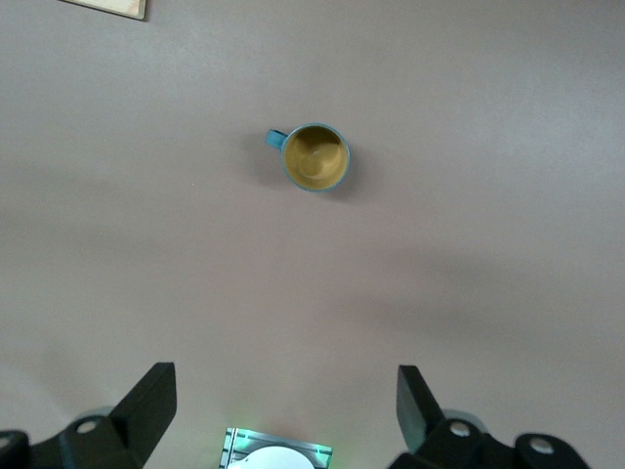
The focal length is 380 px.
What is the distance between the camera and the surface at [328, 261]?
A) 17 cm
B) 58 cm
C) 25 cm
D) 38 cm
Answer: B)
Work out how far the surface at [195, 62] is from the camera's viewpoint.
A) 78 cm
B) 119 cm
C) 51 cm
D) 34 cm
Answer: C)
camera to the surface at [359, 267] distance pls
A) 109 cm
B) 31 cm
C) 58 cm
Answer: C)
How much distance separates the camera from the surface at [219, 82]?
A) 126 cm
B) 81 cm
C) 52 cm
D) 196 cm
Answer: C)
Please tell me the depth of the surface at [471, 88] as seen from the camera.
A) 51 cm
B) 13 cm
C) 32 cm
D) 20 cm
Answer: A)
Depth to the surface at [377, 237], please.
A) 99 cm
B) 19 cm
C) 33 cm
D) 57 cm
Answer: D)
